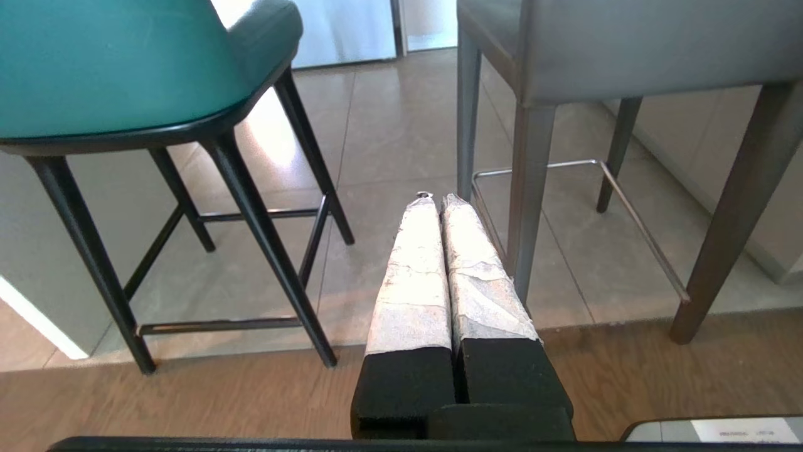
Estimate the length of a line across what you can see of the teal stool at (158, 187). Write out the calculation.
True size: about 52.9 cm
Edge pixels: (43, 187), (334, 187)
Apparent size = 334 - 43 = 291 px
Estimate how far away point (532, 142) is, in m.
0.518
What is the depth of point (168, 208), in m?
1.249
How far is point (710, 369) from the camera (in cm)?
77.2
